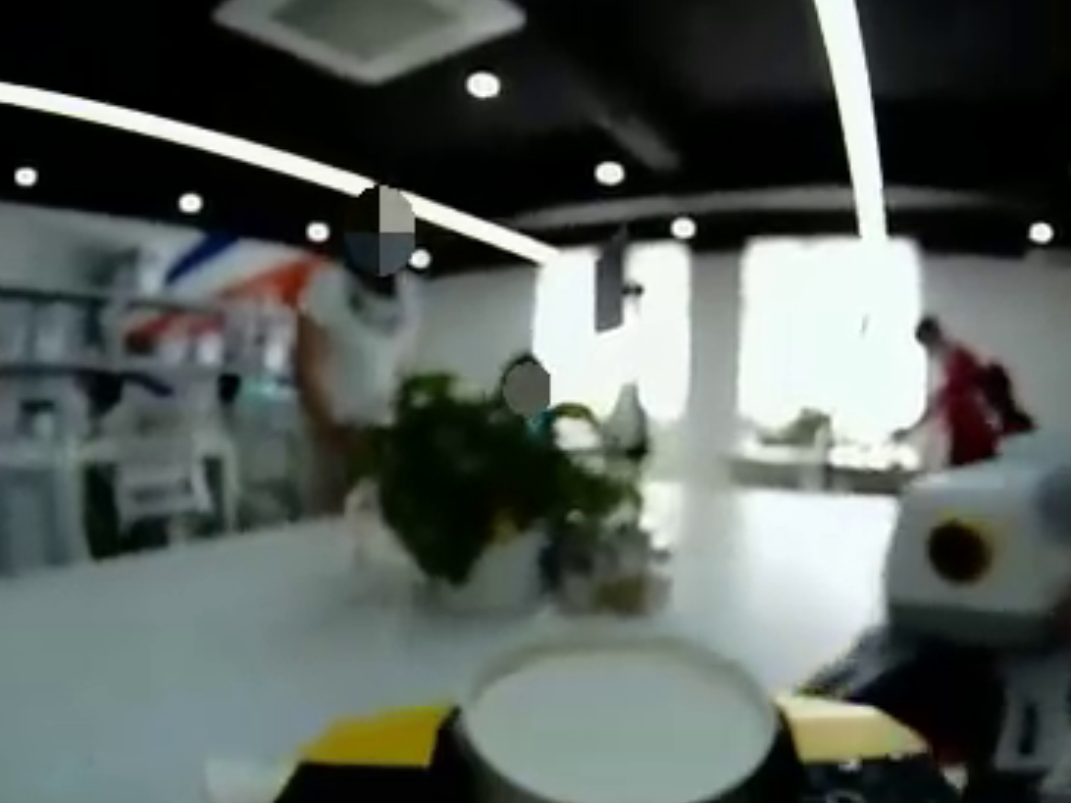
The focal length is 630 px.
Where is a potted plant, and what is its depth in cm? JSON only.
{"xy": [478, 483], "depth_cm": 71.4}
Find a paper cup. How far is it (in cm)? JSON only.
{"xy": [613, 754], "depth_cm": 8.5}
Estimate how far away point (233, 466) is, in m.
2.556
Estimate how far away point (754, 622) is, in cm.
77.1
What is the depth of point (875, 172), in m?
3.438
